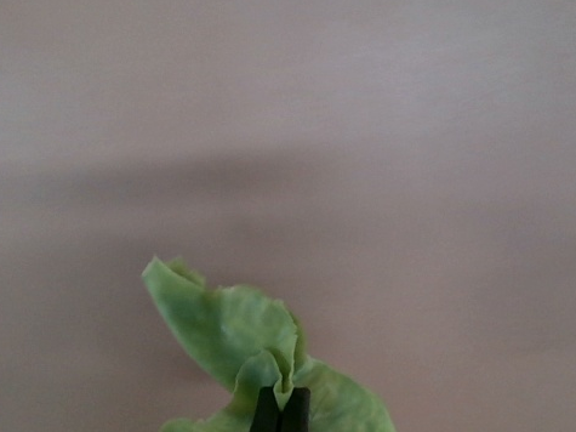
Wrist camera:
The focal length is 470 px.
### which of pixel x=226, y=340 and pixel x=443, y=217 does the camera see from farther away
pixel x=443, y=217

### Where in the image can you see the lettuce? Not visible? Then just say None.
x=244, y=347

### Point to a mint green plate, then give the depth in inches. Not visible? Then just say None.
None

